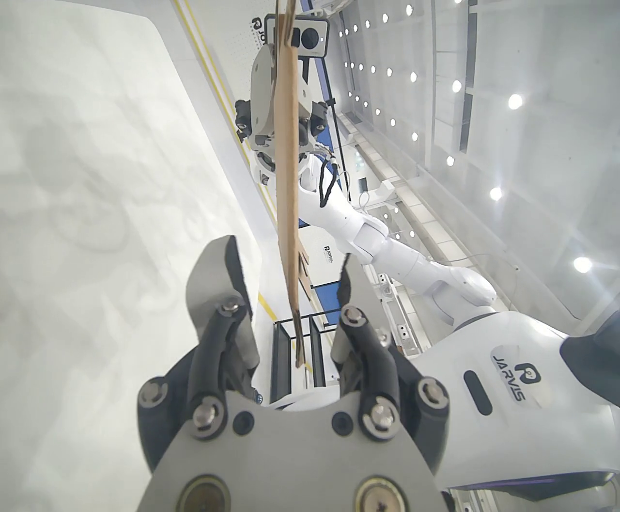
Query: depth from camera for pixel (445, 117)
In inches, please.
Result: approx. 161.1 in
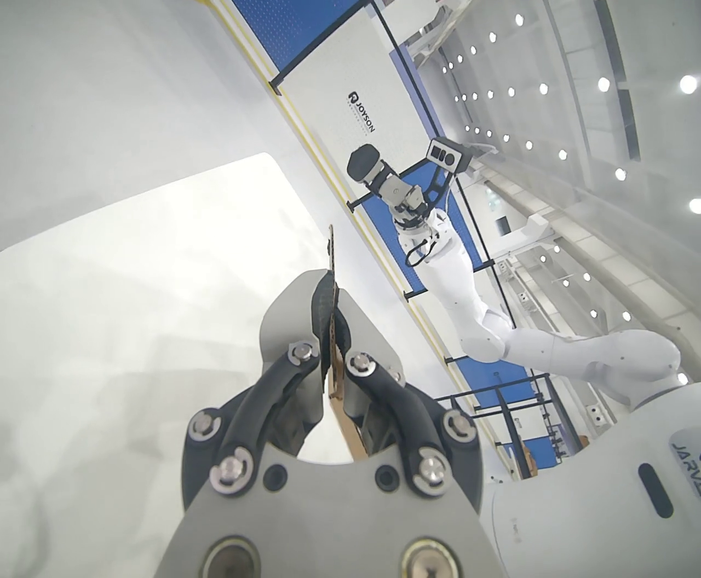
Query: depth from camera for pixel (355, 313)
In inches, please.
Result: approx. 4.5 in
